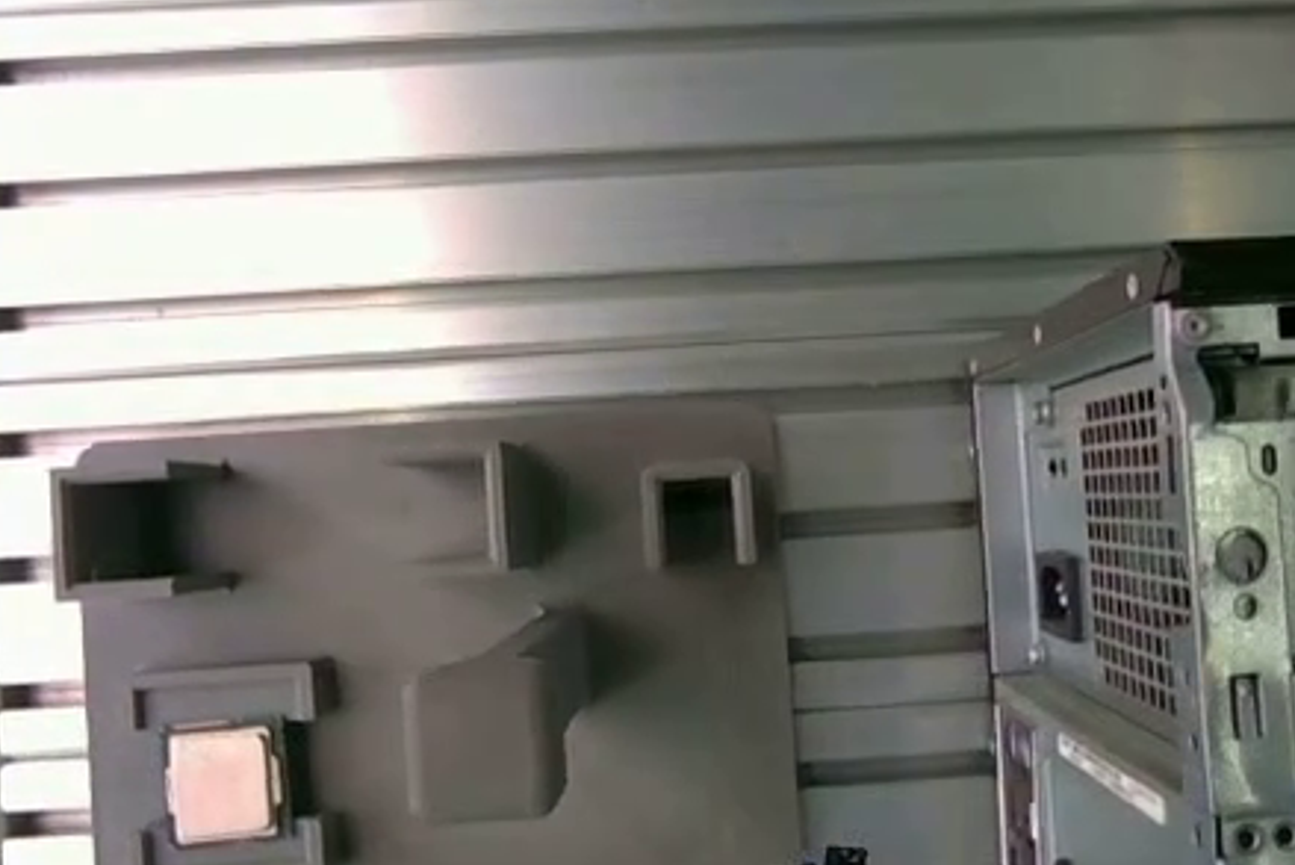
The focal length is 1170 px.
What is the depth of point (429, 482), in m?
0.365
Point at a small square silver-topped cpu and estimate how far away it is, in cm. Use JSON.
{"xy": [225, 766], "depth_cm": 34.7}
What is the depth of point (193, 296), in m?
0.371
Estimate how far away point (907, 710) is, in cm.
37.4
